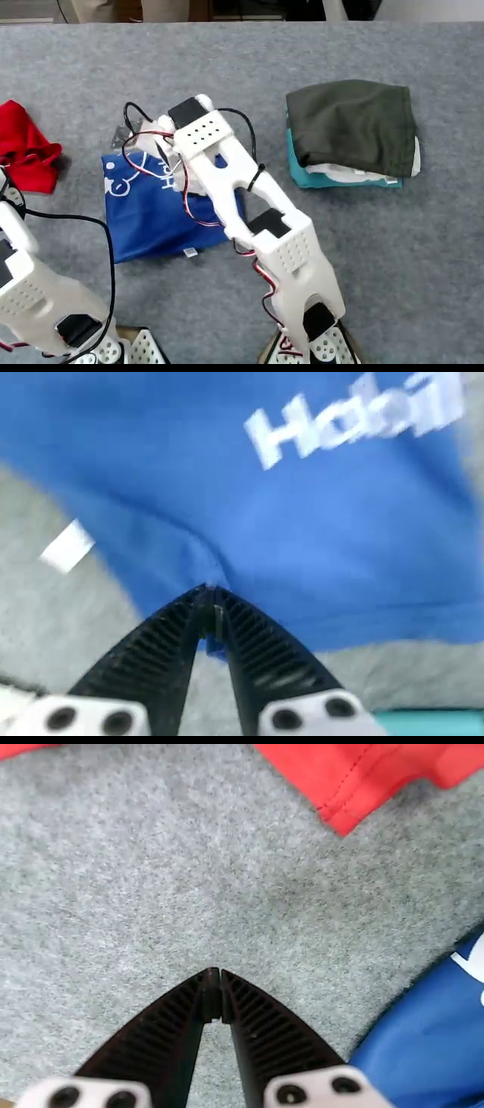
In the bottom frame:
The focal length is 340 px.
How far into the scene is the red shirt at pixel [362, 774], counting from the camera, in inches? 5.0 in
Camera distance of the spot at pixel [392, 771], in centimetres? 12.2 cm
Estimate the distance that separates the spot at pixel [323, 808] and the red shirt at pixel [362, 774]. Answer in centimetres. 1.8 cm
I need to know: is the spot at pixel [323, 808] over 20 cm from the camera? no
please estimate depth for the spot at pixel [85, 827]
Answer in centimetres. 14.3 cm
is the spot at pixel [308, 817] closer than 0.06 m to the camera no
